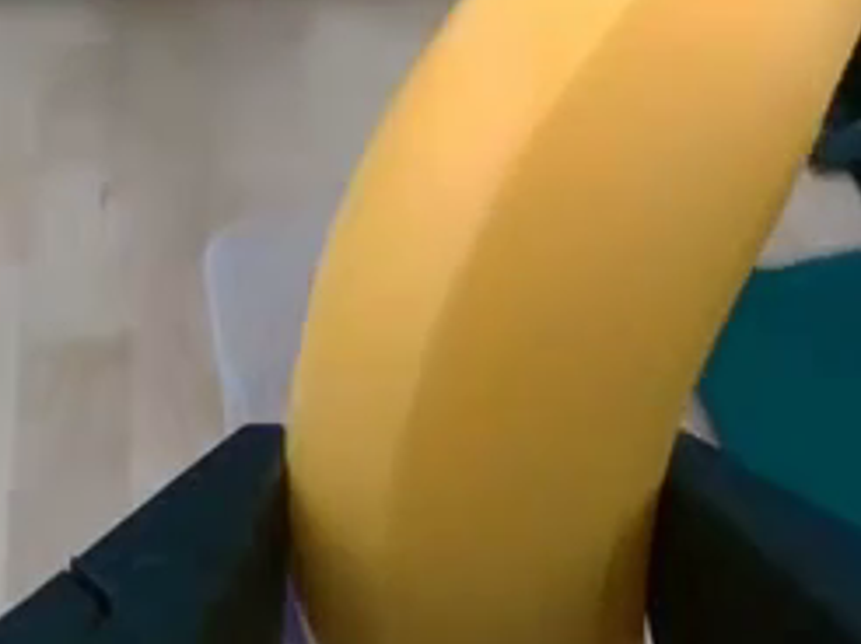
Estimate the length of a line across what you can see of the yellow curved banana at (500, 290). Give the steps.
Actual size ≈ 3.2 cm
Endpoints: (329, 244), (707, 346)
Size in pixels = √((707 - 329)² + (346 - 244)²) = 392 px
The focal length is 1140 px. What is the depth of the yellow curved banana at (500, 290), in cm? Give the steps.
Depth = focal length × actual size / size in pixels = 1140 × 3.2 / 392 = 9.3 cm
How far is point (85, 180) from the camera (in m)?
0.570
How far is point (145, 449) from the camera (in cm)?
46.7
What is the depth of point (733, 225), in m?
0.090
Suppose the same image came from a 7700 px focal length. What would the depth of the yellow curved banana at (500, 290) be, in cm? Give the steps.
Depth = focal length × actual size / size in pixels = 7700 × 3.2 / 392 = 62.9 cm
